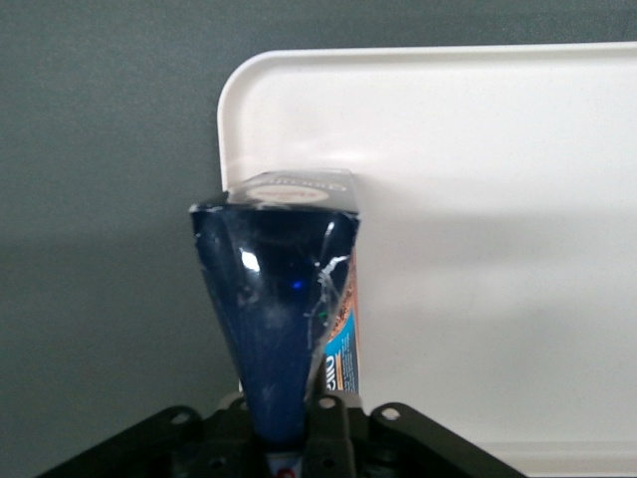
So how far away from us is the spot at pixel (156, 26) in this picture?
Somewhere near 21.2 cm.
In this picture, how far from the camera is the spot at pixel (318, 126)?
About 21.5 cm from the camera.
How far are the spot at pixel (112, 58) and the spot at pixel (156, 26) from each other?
~3.1 cm
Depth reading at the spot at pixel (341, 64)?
Somewhere near 21.0 cm.
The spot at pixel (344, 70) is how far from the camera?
Its depth is about 21.1 cm.
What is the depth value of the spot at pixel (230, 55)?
Somewhere near 21.2 cm.
